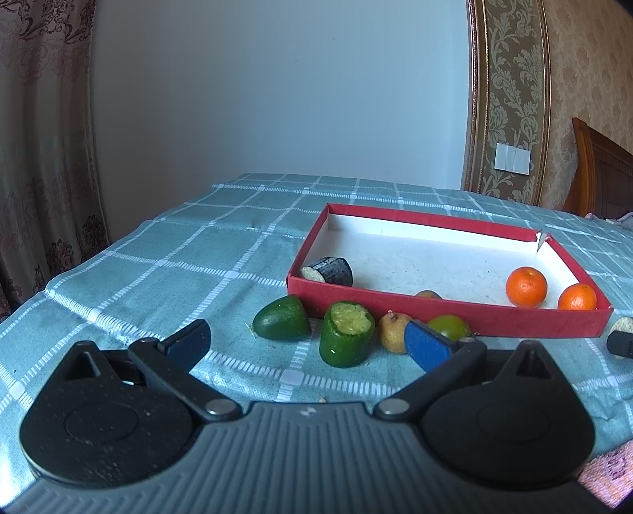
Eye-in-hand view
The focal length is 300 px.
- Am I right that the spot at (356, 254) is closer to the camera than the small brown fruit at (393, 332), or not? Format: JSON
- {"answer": false}
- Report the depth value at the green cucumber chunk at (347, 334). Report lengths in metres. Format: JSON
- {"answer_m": 0.170}
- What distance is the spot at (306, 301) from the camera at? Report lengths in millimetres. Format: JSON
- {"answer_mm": 216}
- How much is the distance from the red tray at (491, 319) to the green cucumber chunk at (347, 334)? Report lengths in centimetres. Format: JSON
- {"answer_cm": 11.5}
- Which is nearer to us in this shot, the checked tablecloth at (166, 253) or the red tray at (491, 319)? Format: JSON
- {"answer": "red tray"}
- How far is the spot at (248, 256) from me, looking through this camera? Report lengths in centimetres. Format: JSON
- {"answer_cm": 31.3}
